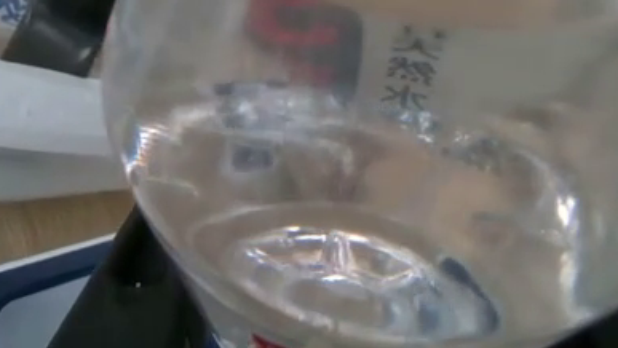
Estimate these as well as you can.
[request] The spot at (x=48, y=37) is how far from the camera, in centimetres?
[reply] Around 24.1 cm
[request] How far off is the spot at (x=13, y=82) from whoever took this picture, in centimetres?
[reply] Around 21.4 cm
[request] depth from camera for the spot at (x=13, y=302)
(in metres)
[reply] Around 0.210 m
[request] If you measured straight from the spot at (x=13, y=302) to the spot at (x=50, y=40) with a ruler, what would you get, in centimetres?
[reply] Around 12.1 cm
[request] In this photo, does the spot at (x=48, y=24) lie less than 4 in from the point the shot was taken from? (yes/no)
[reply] No
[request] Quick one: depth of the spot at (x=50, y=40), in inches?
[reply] Around 9.5 in
